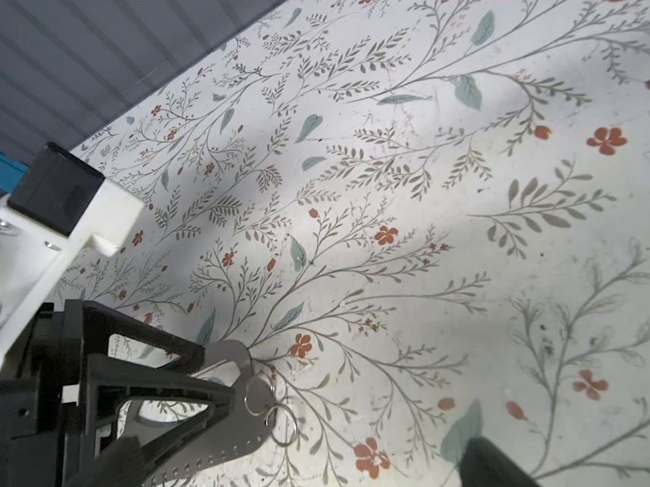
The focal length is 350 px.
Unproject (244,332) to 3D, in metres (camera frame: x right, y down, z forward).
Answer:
(-0.062, 0.064, 0.262)

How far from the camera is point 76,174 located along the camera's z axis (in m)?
0.146

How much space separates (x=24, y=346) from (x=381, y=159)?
0.238m

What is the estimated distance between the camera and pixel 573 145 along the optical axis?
213mm

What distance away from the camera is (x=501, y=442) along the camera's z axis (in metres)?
0.171

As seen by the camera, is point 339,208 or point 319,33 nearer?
point 339,208

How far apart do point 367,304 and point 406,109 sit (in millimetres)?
147

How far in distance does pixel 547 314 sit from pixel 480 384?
0.047 m

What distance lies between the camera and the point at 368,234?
24.9cm

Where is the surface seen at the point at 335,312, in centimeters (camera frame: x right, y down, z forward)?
(0.6, 4.4, 23.6)

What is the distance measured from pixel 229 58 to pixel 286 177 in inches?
8.75

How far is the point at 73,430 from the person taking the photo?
13.6 cm

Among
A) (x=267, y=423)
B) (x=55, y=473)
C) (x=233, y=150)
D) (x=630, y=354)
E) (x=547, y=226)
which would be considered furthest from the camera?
(x=233, y=150)

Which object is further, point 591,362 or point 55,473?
point 591,362

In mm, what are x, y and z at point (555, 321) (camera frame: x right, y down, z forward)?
(114, 37, 182)

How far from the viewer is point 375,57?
12.56 inches

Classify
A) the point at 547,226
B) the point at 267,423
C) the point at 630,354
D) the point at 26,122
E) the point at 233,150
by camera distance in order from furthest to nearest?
the point at 26,122, the point at 233,150, the point at 267,423, the point at 547,226, the point at 630,354

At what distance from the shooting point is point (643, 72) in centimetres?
21.3

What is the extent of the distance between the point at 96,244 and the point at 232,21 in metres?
0.432

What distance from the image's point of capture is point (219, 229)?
0.321m

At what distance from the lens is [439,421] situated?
7.28 inches

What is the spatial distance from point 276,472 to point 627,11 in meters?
0.340

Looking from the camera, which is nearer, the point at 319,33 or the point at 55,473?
the point at 55,473
